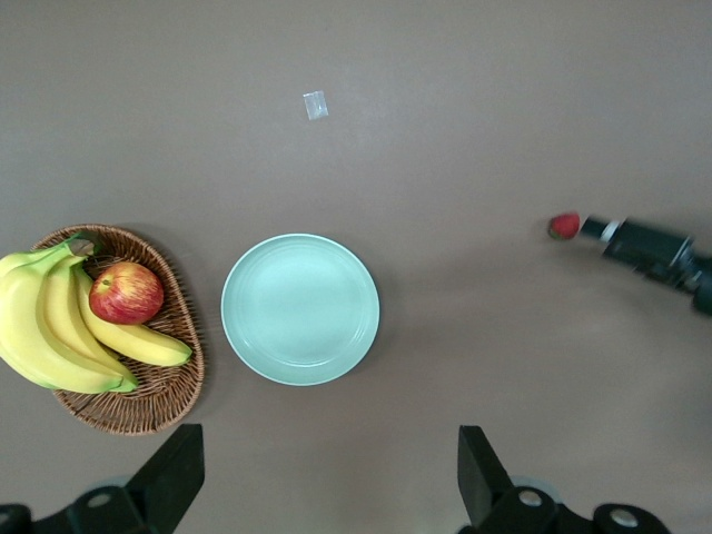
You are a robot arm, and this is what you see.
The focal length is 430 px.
Prompt: Fingertips: closer than 80 centimetres to the mint-green plate at pixel (300,310)?
Response: Yes

